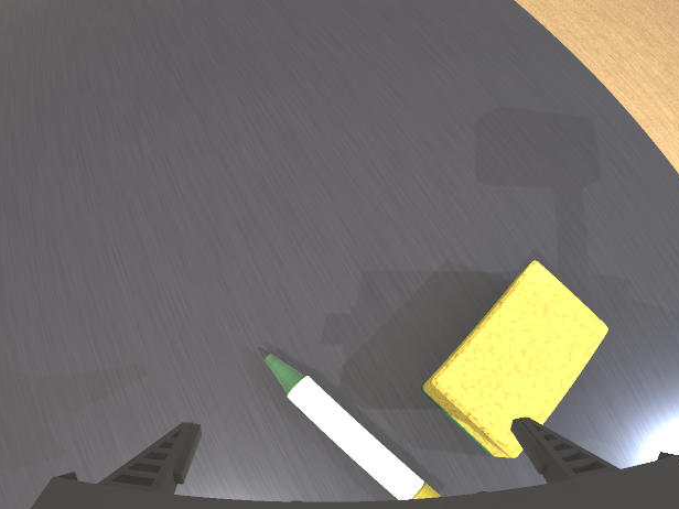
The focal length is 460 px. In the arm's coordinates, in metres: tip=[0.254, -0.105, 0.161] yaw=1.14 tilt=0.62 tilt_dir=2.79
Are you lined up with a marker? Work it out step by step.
Marker: pixel (348, 433)
Where the gripper would land if lowered vertically: (353, 435)
Gap right in the picture ≈ -0.002 m
Gap up in the picture ≈ 0.000 m
Picture right, in the arm's axes = (cos(yaw), sin(yaw)) = (cos(1.14), sin(1.14)) = (0.418, 0.909)
Picture up, in the arm's axes = (-sin(yaw), cos(yaw)) = (-0.909, 0.418)
Move = gap right × picture right + gap up × picture up = -0.002 × (0.418, 0.909) + 0.000 × (-0.909, 0.418) = (-0.001, -0.002) m
Target = tip + move = (0.254, -0.105) + (-0.001, -0.002) = (0.253, -0.107) m
Length of the move = √((-0.001)² + (-0.002)²) = 0.002 m
Lined up (within 0.02 m)? 0.002 < 0.02, so yes
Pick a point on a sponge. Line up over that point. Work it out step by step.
Sponge: pixel (516, 360)
Where the gripper would land if lowered vertically: (353, 435)
Gap right in the picture ≈ 0.083 m
Gap up in the picture ≈ 0.033 m
Picture right, in the arm's axes = (cos(yaw), sin(yaw)) = (cos(1.14), sin(1.14)) = (0.418, 0.909)
Picture up, in the arm's axes = (-sin(yaw), cos(yaw)) = (-0.909, 0.418)
Move = gap right × picture right + gap up × picture up = 0.083 × (0.418, 0.909) + 0.033 × (-0.909, 0.418) = (0.005, 0.089) m
Target = tip + move = (0.254, -0.105) + (0.005, 0.089) = (0.259, -0.016) m
Length of the move = √(0.005² + 0.089²) = 0.089 m
Lined up to begin with (within 0.02 m)? 0.089 ≥ 0.02, so no
